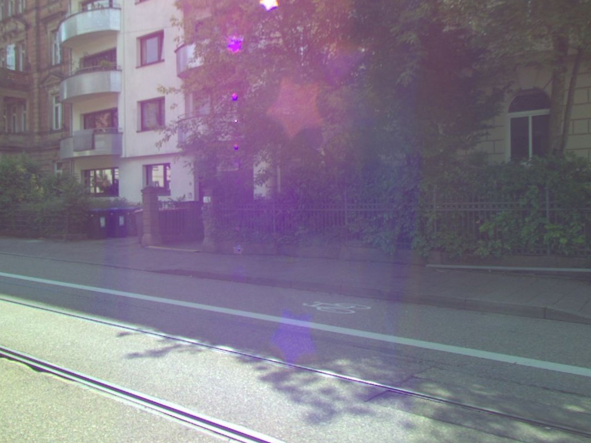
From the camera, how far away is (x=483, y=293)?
28.0ft

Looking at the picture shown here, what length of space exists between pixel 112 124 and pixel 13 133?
10101mm

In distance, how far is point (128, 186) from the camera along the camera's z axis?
2553cm

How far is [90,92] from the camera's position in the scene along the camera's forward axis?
25.2 m

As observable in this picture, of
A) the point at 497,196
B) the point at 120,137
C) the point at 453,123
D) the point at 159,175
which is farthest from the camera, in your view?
the point at 159,175

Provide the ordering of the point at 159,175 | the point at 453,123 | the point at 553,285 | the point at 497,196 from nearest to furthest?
1. the point at 553,285
2. the point at 497,196
3. the point at 453,123
4. the point at 159,175

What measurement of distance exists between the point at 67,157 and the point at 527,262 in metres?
22.5

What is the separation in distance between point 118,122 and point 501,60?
65.8 ft

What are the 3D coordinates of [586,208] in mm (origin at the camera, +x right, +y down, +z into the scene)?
(4732, -225, 9766)

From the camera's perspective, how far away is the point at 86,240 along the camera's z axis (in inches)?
760

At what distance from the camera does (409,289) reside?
29.2 ft

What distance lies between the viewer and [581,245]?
9845mm

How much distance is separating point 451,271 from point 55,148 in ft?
80.7

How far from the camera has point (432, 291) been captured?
8.82m

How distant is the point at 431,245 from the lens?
1125 cm

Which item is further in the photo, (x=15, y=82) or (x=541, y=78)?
(x=15, y=82)

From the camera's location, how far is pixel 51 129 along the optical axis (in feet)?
96.9

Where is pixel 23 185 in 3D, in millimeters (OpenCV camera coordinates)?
(-10995, -1405, 21323)

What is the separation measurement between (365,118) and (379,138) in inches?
49.7

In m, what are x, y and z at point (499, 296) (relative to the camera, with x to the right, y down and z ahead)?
(2.86, 1.03, 8.36)

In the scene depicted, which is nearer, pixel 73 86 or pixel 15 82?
pixel 73 86

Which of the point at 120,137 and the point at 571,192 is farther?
the point at 120,137

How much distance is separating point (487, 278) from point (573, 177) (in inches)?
85.4
